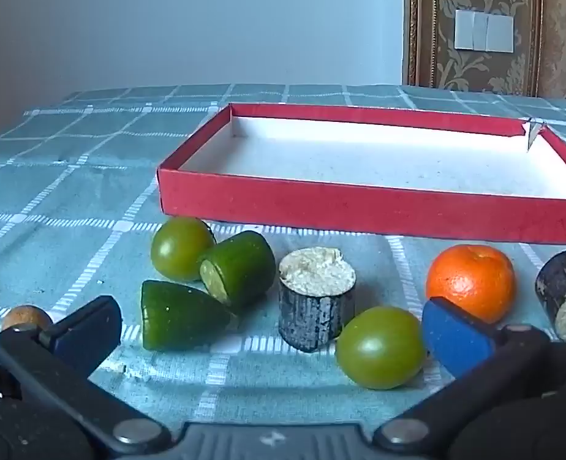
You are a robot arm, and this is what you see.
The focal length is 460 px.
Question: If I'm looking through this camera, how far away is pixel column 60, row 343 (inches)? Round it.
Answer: ~4 inches

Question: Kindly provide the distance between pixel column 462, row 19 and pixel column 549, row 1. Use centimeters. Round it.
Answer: ~35 centimeters

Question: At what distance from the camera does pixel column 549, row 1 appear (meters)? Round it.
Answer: ~0.95 meters

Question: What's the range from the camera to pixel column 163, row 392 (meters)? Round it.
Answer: ~0.17 meters

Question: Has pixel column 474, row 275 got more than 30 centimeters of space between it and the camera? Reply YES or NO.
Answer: NO

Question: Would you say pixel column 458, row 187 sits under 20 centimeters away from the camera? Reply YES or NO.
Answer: NO

